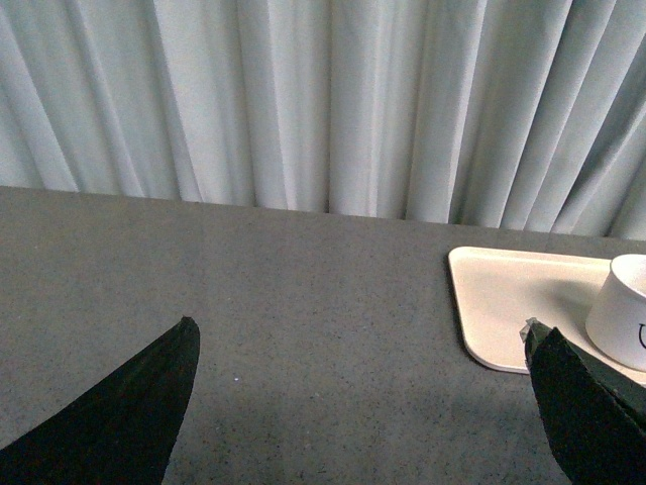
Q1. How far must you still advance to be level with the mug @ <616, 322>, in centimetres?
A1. 22.1 centimetres from the fingertips.

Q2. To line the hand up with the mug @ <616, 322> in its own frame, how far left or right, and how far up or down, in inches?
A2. It's 10.9 inches to the right and 7.3 inches down in the gripper's frame.

